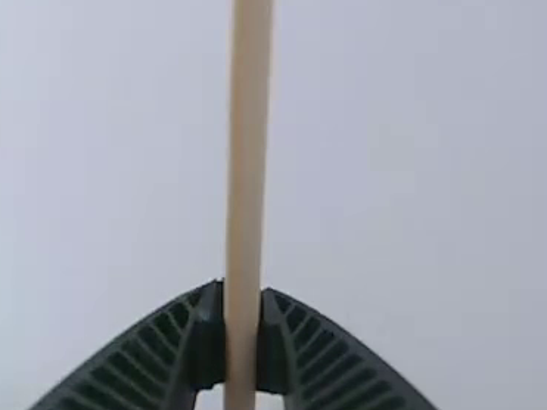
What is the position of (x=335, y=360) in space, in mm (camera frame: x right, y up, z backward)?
(10, -24, -103)

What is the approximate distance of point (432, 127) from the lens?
39.5cm

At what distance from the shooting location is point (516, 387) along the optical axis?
393 millimetres

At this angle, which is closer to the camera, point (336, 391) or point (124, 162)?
point (336, 391)

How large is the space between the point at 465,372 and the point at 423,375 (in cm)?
2.6

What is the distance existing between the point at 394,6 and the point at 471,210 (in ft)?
0.43

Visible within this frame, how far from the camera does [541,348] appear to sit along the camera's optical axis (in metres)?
0.38

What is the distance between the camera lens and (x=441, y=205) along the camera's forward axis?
0.40 m

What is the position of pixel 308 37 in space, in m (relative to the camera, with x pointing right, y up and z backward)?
(0.023, 0.108, -0.423)

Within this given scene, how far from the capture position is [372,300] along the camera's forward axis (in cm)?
42.8

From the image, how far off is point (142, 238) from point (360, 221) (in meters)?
0.18

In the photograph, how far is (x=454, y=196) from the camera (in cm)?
39.5

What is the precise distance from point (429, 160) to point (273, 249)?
0.12m

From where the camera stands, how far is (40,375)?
22.72 inches

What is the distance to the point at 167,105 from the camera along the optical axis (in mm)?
480

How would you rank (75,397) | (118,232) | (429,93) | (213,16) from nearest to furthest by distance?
(75,397) < (429,93) < (213,16) < (118,232)

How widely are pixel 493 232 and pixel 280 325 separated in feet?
0.99

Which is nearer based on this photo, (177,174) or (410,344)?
(410,344)

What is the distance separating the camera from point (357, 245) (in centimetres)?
42.7

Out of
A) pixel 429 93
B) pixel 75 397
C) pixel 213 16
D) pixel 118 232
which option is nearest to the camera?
pixel 75 397

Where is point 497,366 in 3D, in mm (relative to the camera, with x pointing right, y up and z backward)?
(132, -95, -396)

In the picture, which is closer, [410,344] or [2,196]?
[410,344]

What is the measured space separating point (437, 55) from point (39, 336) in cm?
40.0
